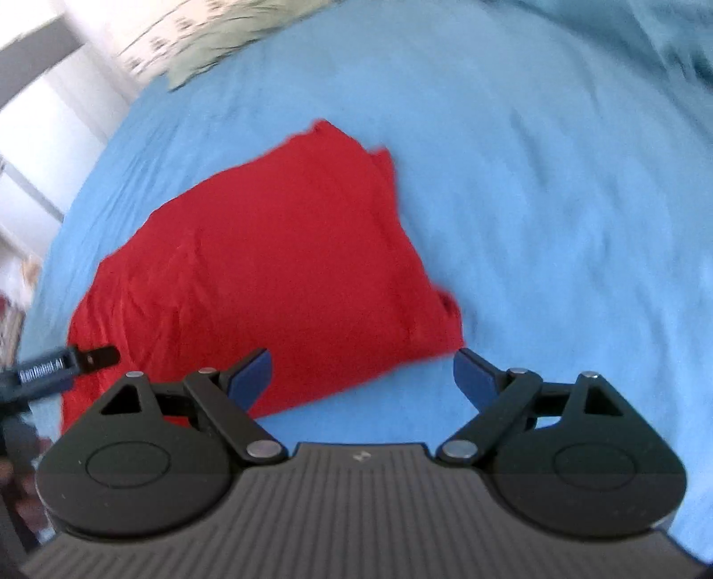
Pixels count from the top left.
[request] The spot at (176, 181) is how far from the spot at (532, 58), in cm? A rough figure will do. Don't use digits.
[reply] Fifty-three centimetres
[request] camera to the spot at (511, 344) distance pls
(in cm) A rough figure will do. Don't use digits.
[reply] Seventeen centimetres
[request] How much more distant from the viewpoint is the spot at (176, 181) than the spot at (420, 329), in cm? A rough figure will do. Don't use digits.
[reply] Twenty-five centimetres
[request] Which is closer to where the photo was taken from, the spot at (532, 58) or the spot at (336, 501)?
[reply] The spot at (336, 501)
